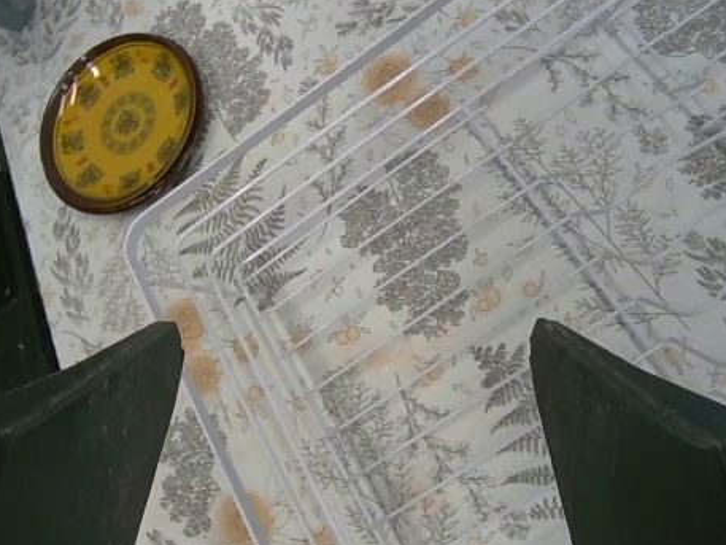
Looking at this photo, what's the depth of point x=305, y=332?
About 0.435 metres from the camera.
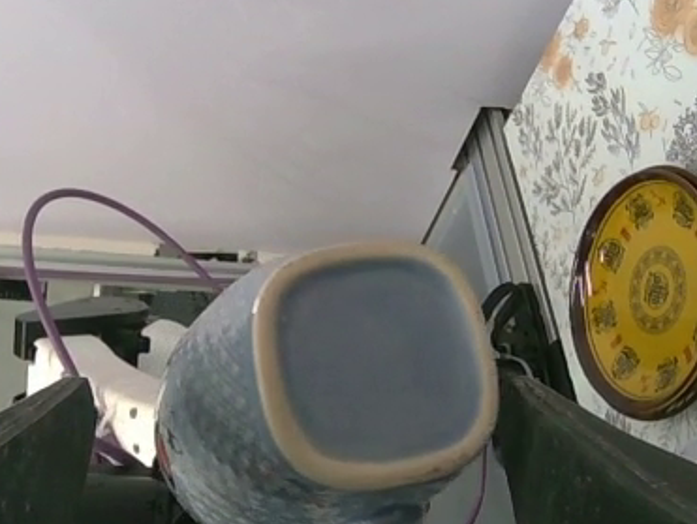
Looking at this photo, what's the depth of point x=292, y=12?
About 0.669 metres from the camera.
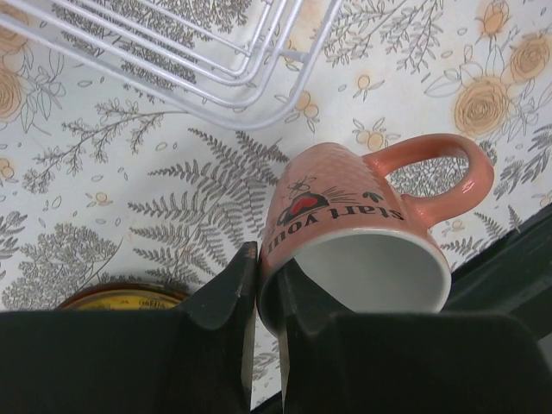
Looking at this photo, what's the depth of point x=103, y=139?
About 0.226 metres from the camera.
